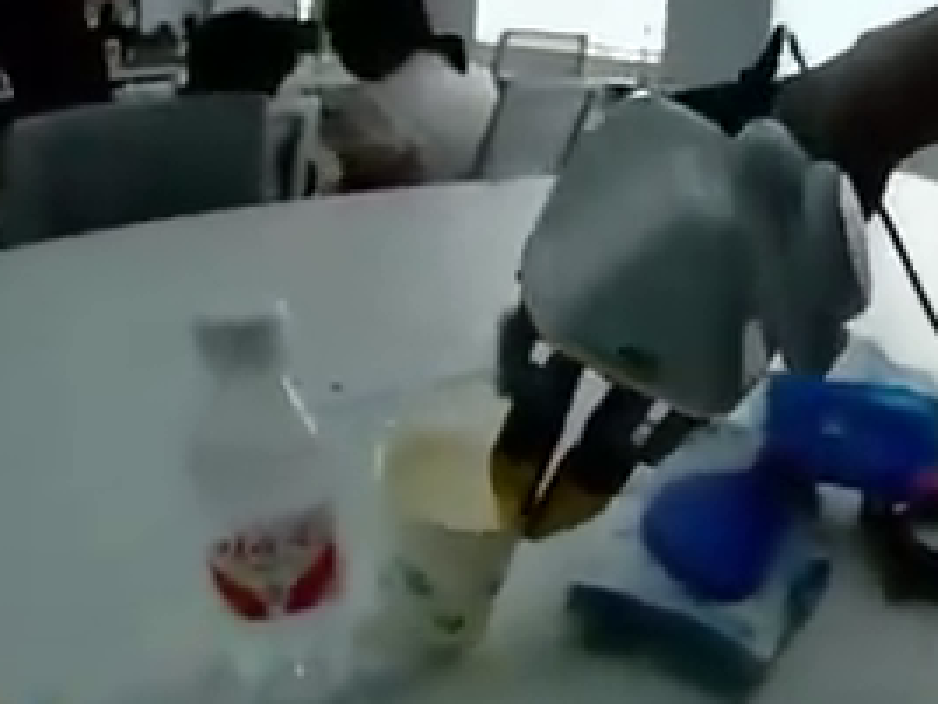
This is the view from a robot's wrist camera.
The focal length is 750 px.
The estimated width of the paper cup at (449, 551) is 2.1 in.
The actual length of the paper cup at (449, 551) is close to 4.0 in.
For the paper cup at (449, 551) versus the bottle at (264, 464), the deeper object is the paper cup.
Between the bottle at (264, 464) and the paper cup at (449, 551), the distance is 3.4 in.
